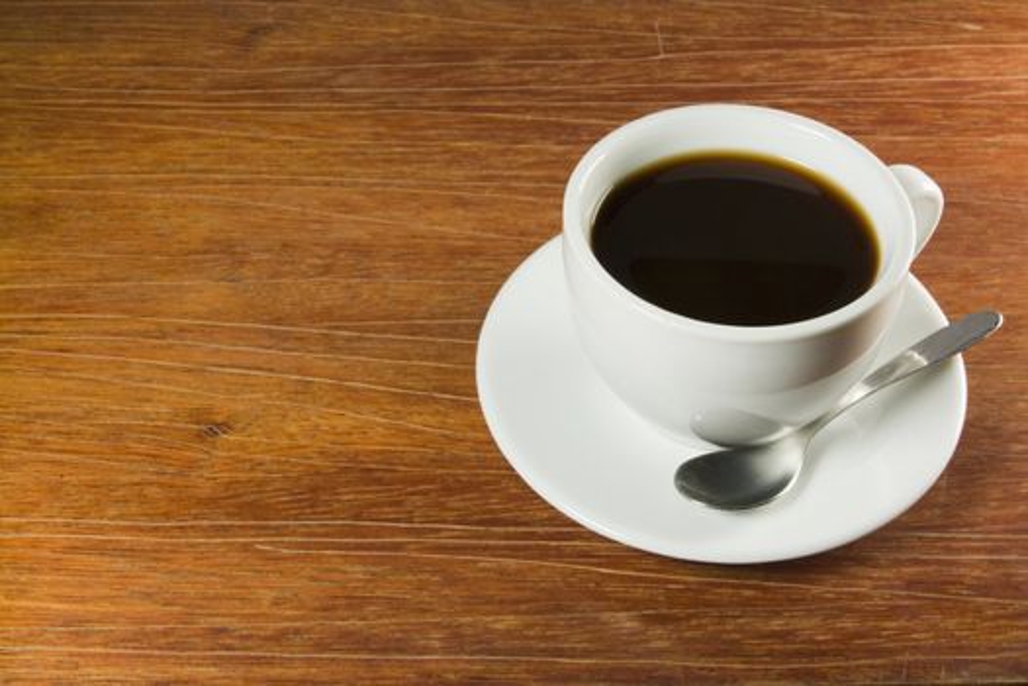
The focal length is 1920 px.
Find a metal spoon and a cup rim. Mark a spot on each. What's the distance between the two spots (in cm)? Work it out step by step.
Metal spoon: at (790, 449), depth ≈ 55.7 cm
Cup rim: at (711, 326), depth ≈ 51.8 cm
Gap in the image plane ≈ 4.4 cm
Depth gap = 55.7 − 51.8 = 3.9 cm
Straight-line distance = √(gap in the image plane² + depth gap²) = √(4.4² + 3.9²) = 5.9 cm
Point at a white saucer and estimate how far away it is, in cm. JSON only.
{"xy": [643, 459], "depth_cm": 56.0}
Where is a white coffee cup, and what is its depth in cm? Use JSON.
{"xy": [739, 355], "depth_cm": 52.0}
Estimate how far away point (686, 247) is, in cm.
55.9
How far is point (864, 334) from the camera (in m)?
0.529
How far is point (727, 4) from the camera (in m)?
0.757
